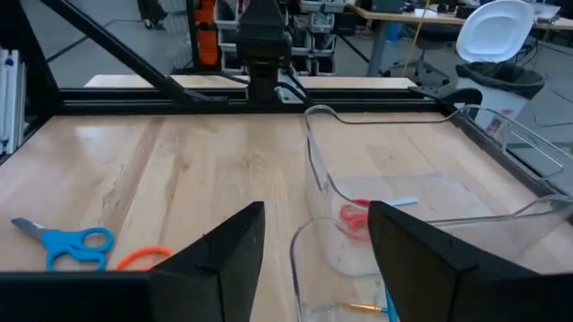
Q: Hey, is the orange-handled scissors located at x=146, y=250 within 590 mm of your fingertips right now? (Y/N)
A: Y
Q: What forward advance puts the fingertips level with the handle located at x=82, y=256? I need it in mm. Tell me briefly.
A: Roughly 130 mm ahead of the tips.
Q: In this picture, the handle located at x=82, y=256 is left of the gripper or right? Tell me briefly.
A: Confirmed: left.
Q: Which gripper-frame move puts the fingers right at the blue scissors located at x=63, y=241? I need it in mm. Answer in a sentence.
A: You'd move 233 mm to the left, 118 mm down and 142 mm forward.
